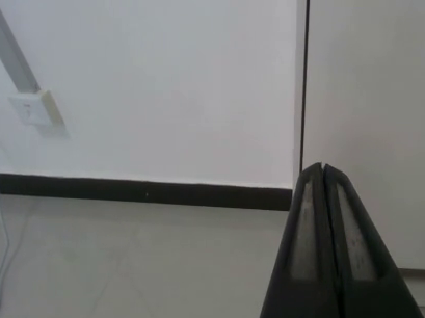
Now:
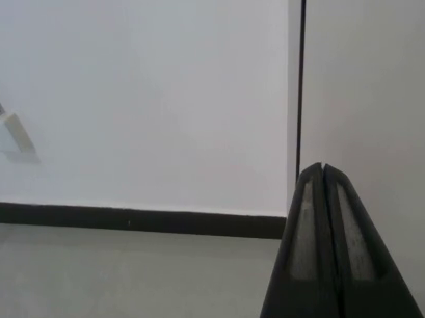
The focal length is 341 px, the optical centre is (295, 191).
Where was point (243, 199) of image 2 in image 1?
[252, 171]
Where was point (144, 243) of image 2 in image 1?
[161, 213]
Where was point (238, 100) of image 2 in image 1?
[249, 77]
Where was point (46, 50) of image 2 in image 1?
[81, 32]
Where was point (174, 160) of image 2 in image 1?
[190, 134]
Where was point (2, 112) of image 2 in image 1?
[38, 89]
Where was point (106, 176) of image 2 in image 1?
[128, 149]
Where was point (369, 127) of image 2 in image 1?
[362, 81]
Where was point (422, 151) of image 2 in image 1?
[405, 103]
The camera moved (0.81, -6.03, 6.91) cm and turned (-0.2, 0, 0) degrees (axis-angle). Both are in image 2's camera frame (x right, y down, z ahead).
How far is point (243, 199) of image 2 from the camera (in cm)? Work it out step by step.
Match in image 1: (252, 171)
Lens distortion: small
Without the rotation = (252, 171) rotated by (0.2, 0, 0) degrees = (252, 170)
Disparity in y = 170 - 199 = -29 px
Pixels from centre = 170 - 191 = -21 px
Depth = (focal length * move down - pixels from centre * move ahead) / disparity = (341 * (-6.03) - (-21) * 6.91) / (-29) = (-2056.23 - (-145.11)) / (-29) = -1911.12 / (-29) = 65.9 cm
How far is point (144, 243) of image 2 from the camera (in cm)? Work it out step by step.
Match in image 1: (161, 213)
Lens distortion: small
Without the rotation = (161, 213) rotated by (0.2, 0, 0) degrees = (161, 212)
Disparity in y = 212 - 243 = -31 px
Pixels from centre = 212 - 191 = 21 px
Depth = (focal length * move down - pixels from centre * move ahead) / disparity = (341 * (-6.03) - 21 * 6.91) / (-31) = (-2056.23 - 145.11) / (-31) = -2201.34 / (-31) = 71.0 cm
